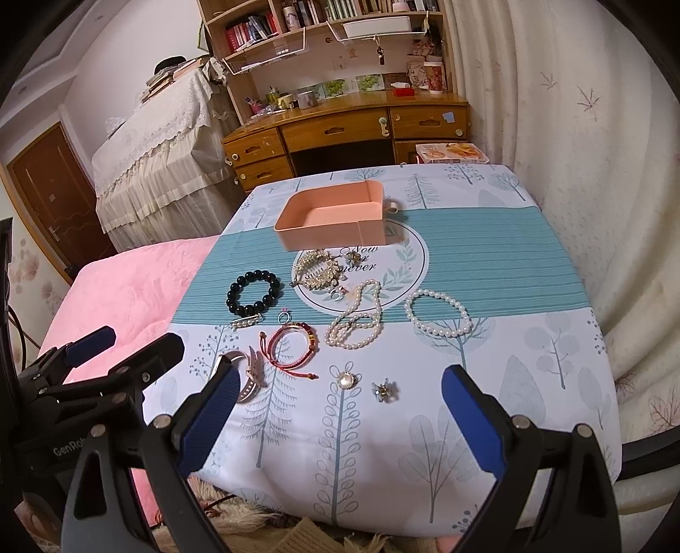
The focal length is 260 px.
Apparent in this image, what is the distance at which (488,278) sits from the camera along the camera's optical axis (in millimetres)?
308

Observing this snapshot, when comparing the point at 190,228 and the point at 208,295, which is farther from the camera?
the point at 190,228

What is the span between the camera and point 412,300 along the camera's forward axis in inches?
12.22

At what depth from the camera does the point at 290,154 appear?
1.115m

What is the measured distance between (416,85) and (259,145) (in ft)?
2.939

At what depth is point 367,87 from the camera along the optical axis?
1.184 m

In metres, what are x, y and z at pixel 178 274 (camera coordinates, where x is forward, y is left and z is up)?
(0.703, 0.510, 0.060)

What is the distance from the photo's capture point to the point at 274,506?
0.627ft

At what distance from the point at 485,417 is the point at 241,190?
63.12 inches

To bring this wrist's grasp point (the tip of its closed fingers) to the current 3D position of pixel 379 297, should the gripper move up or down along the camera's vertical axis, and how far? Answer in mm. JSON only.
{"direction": "up", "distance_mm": 32}

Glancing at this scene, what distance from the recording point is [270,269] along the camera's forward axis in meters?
0.414

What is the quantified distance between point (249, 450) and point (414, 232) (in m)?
0.379

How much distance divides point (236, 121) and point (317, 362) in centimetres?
154.4

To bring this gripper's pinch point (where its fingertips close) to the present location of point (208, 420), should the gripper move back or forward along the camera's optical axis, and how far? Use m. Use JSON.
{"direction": "back", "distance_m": 0.052}

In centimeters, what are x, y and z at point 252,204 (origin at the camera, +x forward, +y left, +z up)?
(58.9, 21.8, 21.8)

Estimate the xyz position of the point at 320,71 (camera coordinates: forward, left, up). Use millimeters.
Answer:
(1131, 124, 1325)

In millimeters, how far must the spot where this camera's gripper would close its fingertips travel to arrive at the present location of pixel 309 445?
159

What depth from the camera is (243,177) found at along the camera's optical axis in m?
1.233

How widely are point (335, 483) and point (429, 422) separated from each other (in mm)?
109

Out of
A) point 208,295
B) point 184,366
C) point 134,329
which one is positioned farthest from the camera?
point 134,329

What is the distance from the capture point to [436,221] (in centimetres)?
39.9

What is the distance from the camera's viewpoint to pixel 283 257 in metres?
0.426

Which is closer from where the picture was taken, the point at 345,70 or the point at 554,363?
the point at 554,363

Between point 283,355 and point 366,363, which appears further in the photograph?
point 283,355

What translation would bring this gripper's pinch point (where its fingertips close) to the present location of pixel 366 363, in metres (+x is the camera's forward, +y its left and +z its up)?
(0.148, -0.026, -0.040)

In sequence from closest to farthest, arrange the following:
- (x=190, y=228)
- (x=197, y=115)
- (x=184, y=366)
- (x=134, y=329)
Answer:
(x=184, y=366) < (x=134, y=329) < (x=197, y=115) < (x=190, y=228)

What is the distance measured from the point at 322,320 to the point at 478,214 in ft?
1.052
